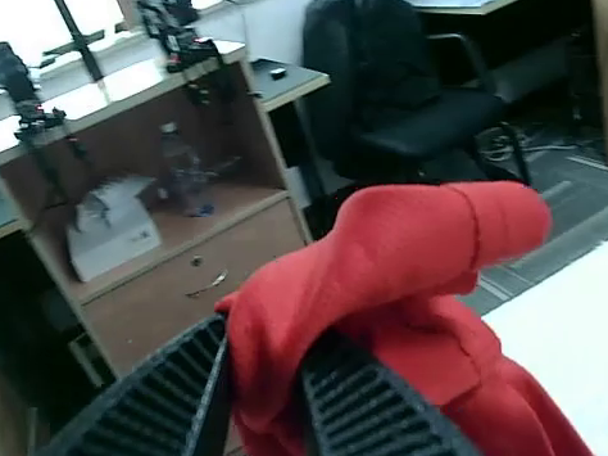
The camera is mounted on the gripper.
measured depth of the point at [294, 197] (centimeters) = 145.7
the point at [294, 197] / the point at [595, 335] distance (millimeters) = 968
